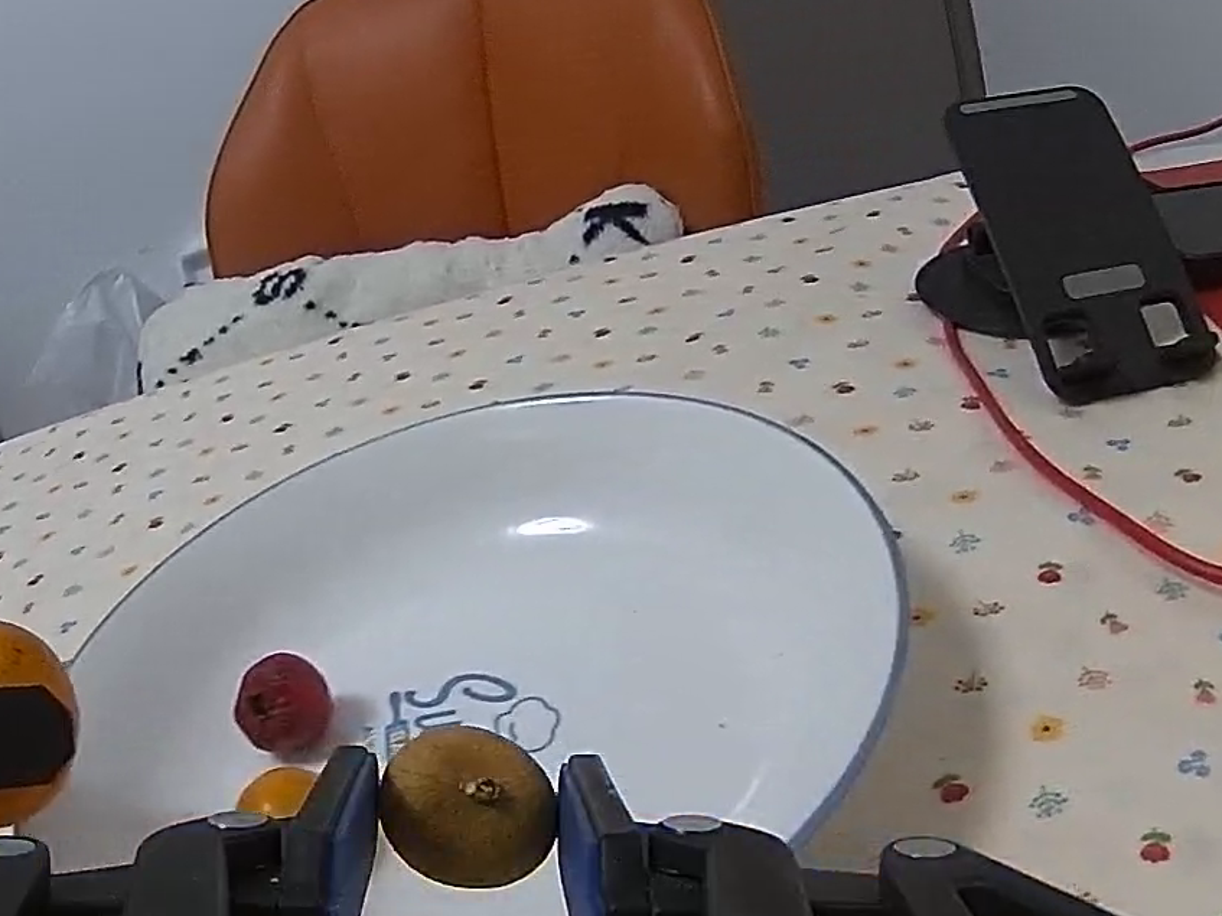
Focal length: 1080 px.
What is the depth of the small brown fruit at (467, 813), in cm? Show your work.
True size ≈ 2.1 cm
Endpoints: (467, 727), (467, 886)
Size in pixels = 886 - 727 = 159 px
Depth = focal length · true size / size in pixels = 1080 · 2.1 / 159 = 14.3 cm
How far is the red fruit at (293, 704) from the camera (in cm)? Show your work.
True size ≈ 2.4 cm
Endpoints: (235, 704), (332, 704)
Size in pixels = 332 - 235 = 97 px
Depth = focal length · true size / size in pixels = 1080 · 2.4 / 97 = 26.7 cm
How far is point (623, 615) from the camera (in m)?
0.272
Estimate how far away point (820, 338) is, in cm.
38.1
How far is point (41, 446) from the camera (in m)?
0.559
